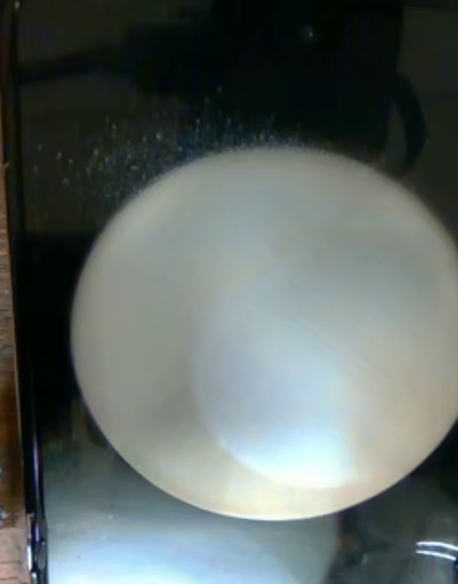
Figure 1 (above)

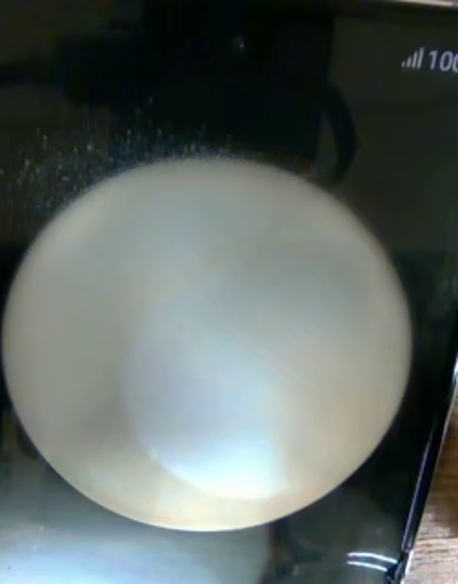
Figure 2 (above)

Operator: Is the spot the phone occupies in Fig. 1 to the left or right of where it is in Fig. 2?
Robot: right
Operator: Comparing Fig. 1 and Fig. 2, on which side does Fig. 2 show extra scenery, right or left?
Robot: right
